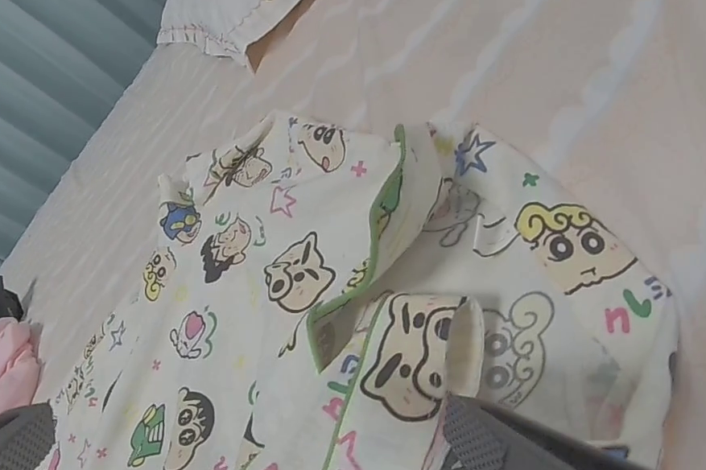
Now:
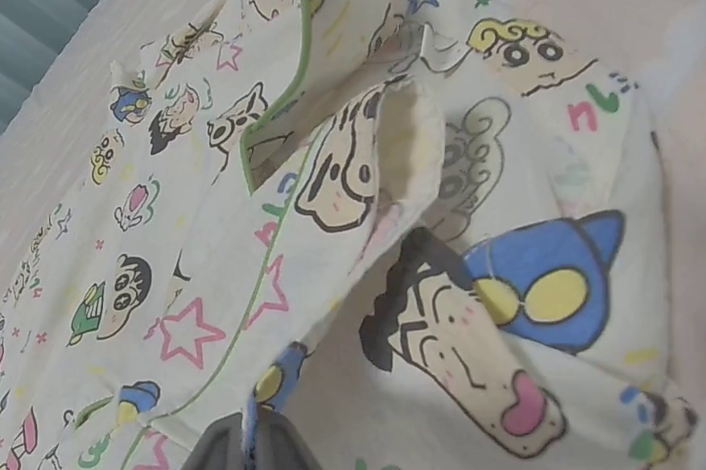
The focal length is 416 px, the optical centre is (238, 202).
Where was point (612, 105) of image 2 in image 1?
[645, 311]
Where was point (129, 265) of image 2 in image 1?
[191, 400]
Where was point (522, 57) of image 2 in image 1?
[567, 250]
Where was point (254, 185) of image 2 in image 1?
[322, 363]
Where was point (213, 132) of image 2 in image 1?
[272, 283]
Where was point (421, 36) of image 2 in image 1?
[471, 212]
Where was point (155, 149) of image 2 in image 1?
[209, 277]
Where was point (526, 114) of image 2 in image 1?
[567, 313]
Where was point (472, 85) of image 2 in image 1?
[519, 274]
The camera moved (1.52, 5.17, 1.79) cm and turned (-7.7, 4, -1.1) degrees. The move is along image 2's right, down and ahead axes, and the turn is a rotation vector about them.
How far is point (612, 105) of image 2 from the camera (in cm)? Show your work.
In image 1: (645, 311)
Lens distortion: too large to triangulate
Depth ≈ 9.5 cm
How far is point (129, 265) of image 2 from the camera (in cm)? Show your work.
In image 1: (191, 400)
Lens distortion: too large to triangulate
Depth ≈ 23.6 cm
